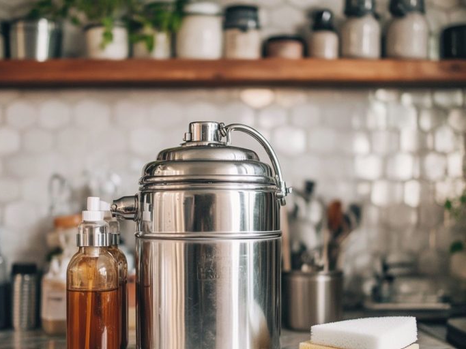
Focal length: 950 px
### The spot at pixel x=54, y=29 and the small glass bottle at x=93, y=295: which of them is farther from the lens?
the spot at pixel x=54, y=29

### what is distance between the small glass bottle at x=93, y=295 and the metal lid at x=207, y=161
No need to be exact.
7 inches

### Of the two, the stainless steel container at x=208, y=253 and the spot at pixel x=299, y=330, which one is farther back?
the spot at pixel x=299, y=330

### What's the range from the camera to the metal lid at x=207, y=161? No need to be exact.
37 inches

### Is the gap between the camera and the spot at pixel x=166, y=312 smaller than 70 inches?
yes

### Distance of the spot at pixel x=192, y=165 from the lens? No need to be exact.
37 inches

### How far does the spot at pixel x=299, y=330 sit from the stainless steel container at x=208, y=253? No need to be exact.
11 inches

